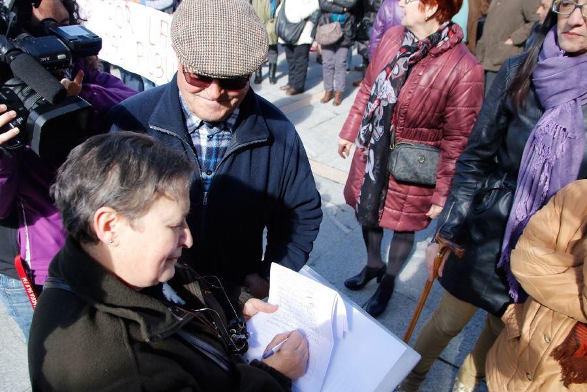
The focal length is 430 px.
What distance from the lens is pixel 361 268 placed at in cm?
334

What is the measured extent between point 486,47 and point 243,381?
15.5ft

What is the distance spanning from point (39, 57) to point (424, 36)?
1.81 metres

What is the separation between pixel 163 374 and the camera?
1.00 metres

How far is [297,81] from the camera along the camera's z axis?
6.45m

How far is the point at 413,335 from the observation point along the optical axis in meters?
2.73

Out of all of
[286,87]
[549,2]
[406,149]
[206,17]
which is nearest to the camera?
[206,17]

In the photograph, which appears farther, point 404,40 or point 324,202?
point 324,202

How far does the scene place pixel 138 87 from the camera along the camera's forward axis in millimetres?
4926

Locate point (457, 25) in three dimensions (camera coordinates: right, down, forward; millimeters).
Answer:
(870, -905, 2307)

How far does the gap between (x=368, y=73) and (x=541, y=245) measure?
5.09 ft

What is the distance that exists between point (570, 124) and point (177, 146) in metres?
1.41

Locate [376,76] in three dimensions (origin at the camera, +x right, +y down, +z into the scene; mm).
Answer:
(485, -695, 2539)

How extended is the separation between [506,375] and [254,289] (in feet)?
3.43

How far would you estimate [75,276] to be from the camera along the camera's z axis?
1020 mm

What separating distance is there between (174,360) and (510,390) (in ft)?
4.37

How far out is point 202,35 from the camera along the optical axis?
135 centimetres

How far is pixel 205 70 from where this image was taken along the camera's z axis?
53.3 inches

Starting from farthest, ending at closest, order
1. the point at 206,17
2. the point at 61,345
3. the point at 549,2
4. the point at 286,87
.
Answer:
the point at 286,87
the point at 549,2
the point at 206,17
the point at 61,345

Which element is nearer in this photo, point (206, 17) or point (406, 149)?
point (206, 17)

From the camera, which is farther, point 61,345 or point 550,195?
point 550,195

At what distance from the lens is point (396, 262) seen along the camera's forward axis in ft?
9.52

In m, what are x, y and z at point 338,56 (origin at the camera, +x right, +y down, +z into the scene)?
(0.63, -1.93, 6.02)
